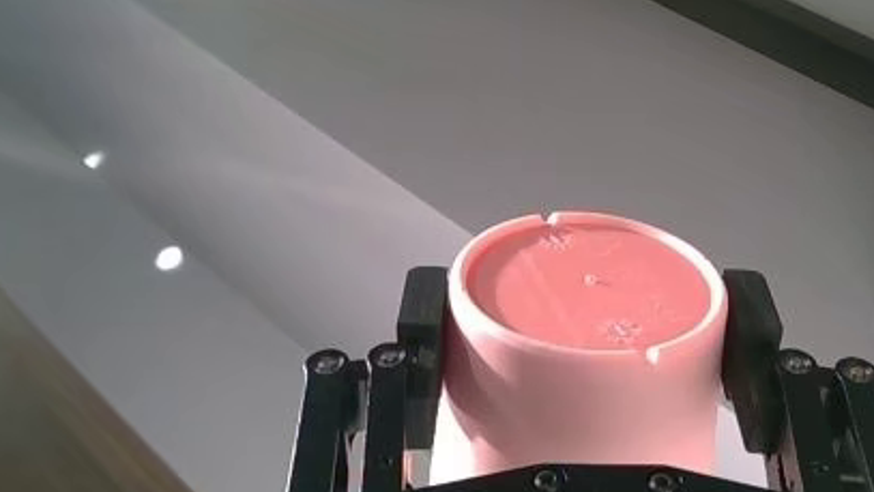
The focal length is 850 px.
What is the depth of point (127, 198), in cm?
138.6
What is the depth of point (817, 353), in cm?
62.4
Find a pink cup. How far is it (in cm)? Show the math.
Location: (587, 314)
Edge pixels: (447, 343), (720, 343)
Apparent size = 720 - 447 = 273 px
Actual size ≈ 5.1 cm
Depth = focal length × actual size / apparent size = 850 × 5.1 / 273 = 15.9 cm
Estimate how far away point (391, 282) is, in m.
0.840
